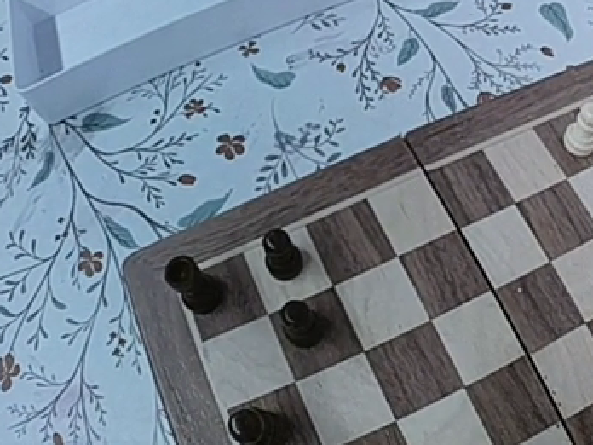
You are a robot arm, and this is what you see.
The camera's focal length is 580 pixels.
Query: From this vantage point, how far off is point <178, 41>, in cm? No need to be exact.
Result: 32 cm
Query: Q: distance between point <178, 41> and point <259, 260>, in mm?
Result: 145 mm
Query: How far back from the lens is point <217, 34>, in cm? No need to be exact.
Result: 32 cm
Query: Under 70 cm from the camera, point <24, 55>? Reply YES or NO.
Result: YES
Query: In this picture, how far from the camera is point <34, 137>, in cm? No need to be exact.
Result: 33 cm
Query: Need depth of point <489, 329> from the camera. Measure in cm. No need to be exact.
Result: 22 cm
